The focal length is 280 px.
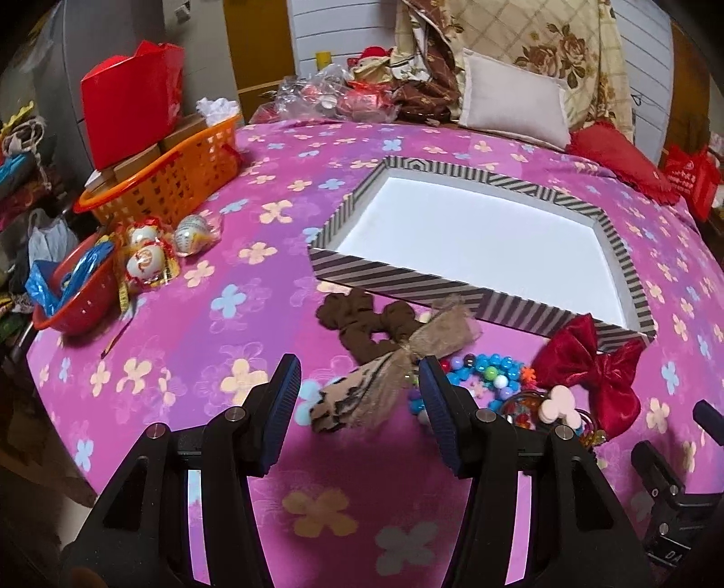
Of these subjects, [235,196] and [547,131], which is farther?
[547,131]

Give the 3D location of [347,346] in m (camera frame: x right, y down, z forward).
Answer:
(-0.007, 0.036, 0.197)

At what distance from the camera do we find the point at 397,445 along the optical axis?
0.15 meters

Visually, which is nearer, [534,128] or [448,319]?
[448,319]

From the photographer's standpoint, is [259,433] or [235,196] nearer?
[259,433]

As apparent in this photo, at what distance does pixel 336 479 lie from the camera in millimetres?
141

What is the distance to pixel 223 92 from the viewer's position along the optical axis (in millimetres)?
1009

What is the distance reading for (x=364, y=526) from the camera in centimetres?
11.9

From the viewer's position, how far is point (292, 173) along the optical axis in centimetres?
43.3

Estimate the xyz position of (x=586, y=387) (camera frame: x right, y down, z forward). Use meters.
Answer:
(0.180, 0.072, 0.156)

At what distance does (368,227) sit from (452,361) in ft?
0.59

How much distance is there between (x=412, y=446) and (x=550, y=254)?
25.1 cm

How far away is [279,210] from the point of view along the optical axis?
1.080ft

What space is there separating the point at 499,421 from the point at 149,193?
0.42 m

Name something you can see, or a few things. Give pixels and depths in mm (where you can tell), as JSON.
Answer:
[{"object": "red bowl", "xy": [76, 298]}, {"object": "red satin bow", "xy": [593, 367], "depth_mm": 145}, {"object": "tan burlap bow", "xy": [393, 375], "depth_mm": 155}, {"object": "brown scrunchie", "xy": [357, 321], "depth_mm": 200}, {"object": "orange basket", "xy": [180, 177], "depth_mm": 330}, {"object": "pink mouse-shaped clip", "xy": [559, 407], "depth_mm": 137}]

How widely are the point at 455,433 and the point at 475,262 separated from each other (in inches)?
8.38

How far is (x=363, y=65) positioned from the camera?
775mm

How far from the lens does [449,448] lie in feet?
0.24
